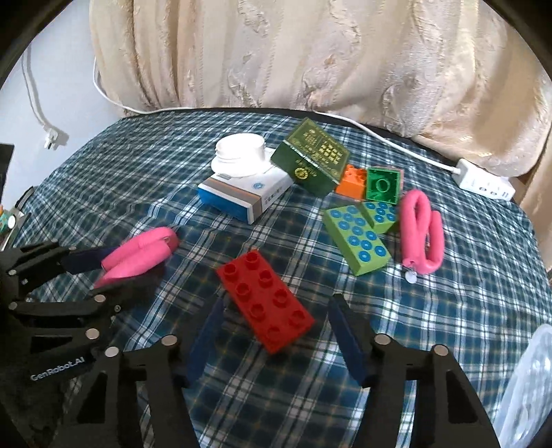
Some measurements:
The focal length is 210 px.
1. A point one quarter of the way from the red toy brick near 276,318 toward the pink foam roller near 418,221 lies on which side of the red toy brick near 276,318, left or right?
right
2. If paper is unrolled rightward across the image from beyond both, which of the red toy brick near 276,318 or the pink foam roller vanishes under it second?
the pink foam roller
